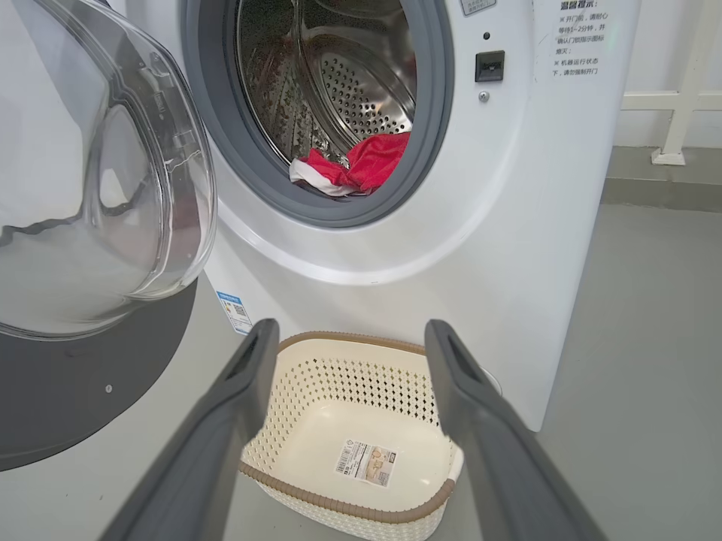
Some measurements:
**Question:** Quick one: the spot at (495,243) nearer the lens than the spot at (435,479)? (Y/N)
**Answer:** Y.

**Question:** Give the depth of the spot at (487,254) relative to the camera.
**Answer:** ~38.9 centimeters.

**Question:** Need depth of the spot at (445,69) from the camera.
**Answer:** ~33.4 centimeters.

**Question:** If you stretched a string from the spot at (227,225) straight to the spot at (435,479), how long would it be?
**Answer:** ~47.9 centimeters.

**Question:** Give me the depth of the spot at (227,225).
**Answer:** ~57.1 centimeters.

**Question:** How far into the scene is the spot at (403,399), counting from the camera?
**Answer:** ~56.4 centimeters.

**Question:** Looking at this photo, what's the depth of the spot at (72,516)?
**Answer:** ~50.8 centimeters.

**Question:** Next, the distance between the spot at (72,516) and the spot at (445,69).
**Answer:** ~78.2 centimeters.

